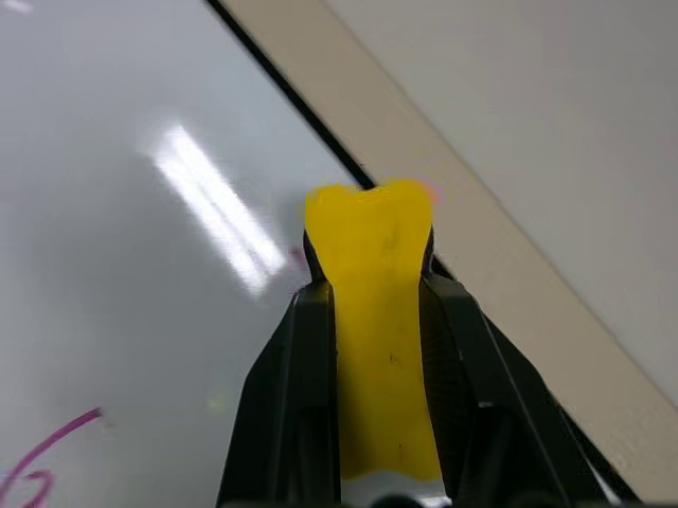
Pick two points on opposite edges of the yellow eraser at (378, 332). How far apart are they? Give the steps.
Physical span ≈ 6.3 cm
Opposite edges: (367, 190), (389, 472)
Span in pixels = √((389 − 367)² + (472 − 190)²) = 283 px
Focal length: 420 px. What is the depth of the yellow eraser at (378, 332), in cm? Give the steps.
Depth = focal length × physical span ÷ span in pixels = 420 × 6.3 ÷ 283 = 9.3 cm
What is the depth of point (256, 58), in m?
0.133
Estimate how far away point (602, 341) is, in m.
0.121
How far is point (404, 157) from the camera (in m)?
0.132
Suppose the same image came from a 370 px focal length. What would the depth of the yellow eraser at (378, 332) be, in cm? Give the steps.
Depth = focal length × physical span ÷ span in pixels = 370 × 6.3 ÷ 283 = 8.2 cm
